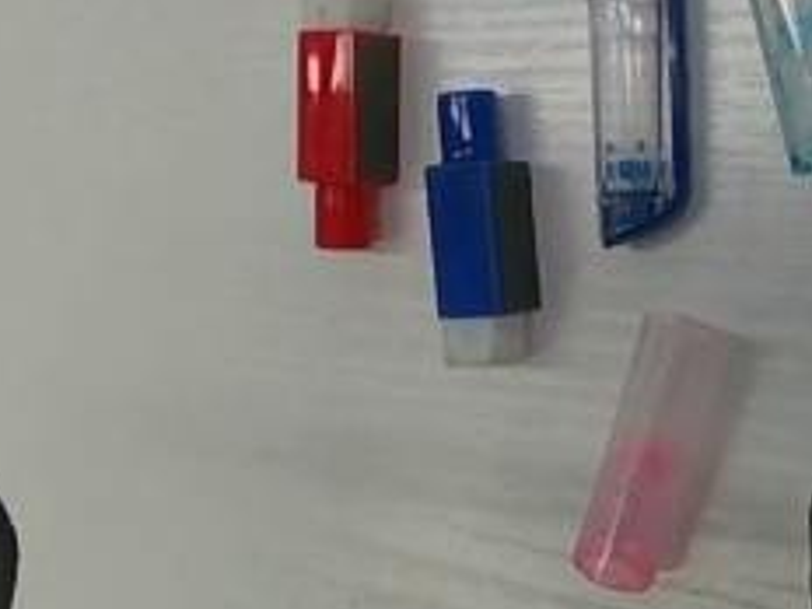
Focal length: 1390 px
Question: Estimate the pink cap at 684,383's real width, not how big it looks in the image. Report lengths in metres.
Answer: About 0.015 m

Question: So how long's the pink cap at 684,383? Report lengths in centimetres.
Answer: About 3.9 cm

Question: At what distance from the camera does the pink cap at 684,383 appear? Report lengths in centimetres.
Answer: About 18.9 cm

